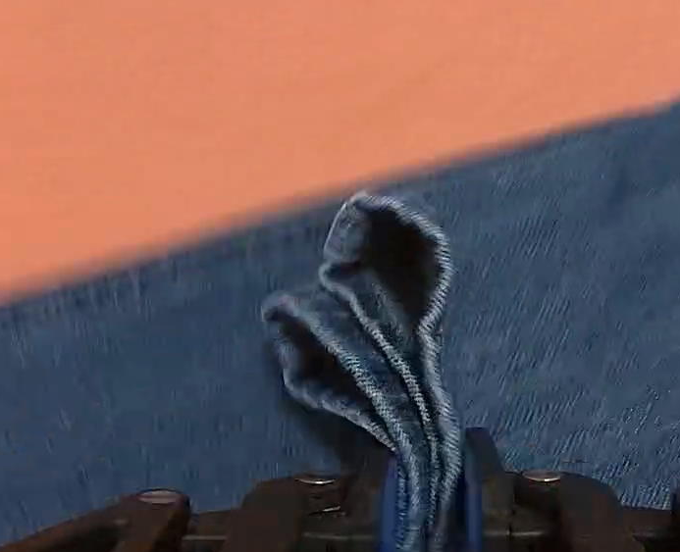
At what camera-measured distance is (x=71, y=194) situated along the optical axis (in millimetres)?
221

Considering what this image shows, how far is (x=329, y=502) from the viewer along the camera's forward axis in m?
0.108

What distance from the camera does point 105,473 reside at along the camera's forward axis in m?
0.163

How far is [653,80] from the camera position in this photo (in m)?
0.249

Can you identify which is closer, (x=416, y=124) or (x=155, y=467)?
(x=155, y=467)

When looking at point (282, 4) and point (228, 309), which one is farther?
point (282, 4)

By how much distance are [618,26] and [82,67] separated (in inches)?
8.41

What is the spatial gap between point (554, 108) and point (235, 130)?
108mm

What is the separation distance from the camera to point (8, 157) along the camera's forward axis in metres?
0.232

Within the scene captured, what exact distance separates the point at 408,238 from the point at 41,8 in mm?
216

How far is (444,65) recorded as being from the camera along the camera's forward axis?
25.5 centimetres

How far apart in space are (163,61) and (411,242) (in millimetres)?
138

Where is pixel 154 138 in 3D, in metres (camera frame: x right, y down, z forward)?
(-0.062, -0.045, 0.236)

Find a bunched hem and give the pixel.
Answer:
[381,323]

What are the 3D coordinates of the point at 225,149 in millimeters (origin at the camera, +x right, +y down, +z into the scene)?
(-37, -40, 232)

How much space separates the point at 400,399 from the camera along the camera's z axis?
0.152 m

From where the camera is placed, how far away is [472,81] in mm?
248

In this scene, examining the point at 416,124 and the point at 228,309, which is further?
the point at 416,124
